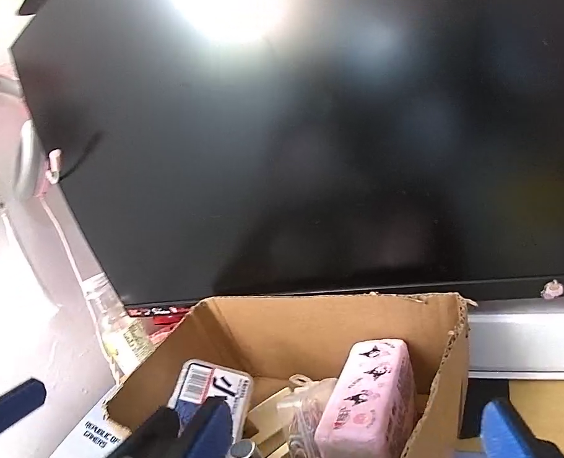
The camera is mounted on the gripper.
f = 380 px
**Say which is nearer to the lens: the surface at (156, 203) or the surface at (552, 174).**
surface at (552, 174)

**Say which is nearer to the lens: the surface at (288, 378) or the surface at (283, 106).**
surface at (283, 106)

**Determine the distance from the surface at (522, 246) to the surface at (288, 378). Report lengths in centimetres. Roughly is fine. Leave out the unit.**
25

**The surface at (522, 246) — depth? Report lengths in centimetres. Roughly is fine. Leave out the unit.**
21

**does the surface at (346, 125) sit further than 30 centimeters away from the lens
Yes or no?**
No.

